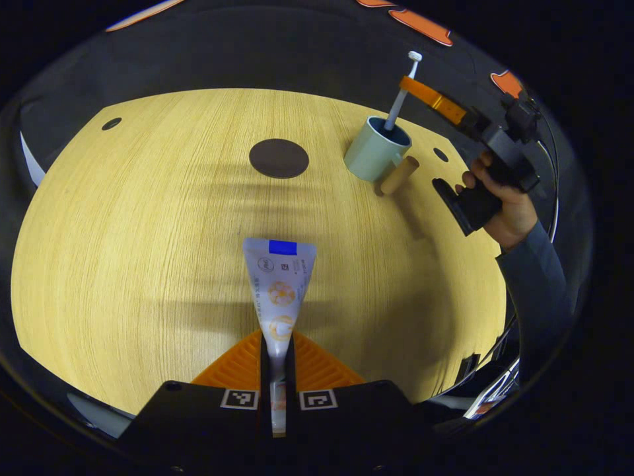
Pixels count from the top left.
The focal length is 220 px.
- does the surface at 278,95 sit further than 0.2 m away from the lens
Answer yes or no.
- Yes
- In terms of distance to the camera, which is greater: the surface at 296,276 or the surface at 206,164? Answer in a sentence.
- From the camera's viewpoint, the farther of the surface at 296,276 and the surface at 206,164 is the surface at 206,164.
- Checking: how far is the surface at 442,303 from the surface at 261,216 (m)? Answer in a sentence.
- Between the surface at 442,303 and the surface at 261,216, the distance is 0.307 m.
